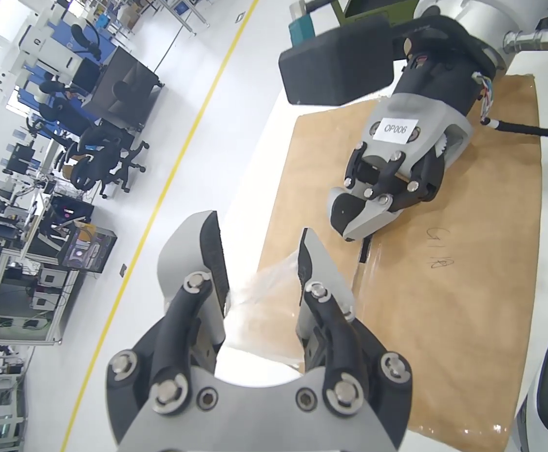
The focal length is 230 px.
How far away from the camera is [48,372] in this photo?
8.444 ft

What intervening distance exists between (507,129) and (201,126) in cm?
233.7

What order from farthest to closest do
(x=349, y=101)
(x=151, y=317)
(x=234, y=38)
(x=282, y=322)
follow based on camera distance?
(x=234, y=38) → (x=151, y=317) → (x=282, y=322) → (x=349, y=101)

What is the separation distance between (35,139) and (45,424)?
5032 mm

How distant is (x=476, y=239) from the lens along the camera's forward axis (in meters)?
0.184

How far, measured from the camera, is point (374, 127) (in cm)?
20.4

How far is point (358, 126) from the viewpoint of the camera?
0.271 metres

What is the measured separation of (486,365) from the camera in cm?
15.4

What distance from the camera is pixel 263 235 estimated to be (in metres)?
0.515

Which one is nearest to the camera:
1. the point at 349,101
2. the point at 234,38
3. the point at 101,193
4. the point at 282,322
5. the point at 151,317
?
the point at 349,101

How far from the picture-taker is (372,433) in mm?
51

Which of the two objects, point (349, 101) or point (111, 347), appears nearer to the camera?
point (349, 101)

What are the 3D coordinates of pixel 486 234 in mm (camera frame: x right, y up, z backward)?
(165, -6, -181)

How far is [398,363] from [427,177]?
139 mm

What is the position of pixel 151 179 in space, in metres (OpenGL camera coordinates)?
(-1.330, 0.507, -2.442)

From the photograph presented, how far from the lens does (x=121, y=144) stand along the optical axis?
2.709 metres

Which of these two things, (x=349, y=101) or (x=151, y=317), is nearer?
(x=349, y=101)

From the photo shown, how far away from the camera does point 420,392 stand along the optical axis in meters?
0.167

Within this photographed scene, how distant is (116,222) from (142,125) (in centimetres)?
135.2

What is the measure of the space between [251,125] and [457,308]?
5.894 feet

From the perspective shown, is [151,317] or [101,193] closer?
[151,317]

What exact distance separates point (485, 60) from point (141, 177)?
3017mm

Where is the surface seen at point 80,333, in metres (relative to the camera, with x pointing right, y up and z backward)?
(-2.182, -1.208, -2.343)
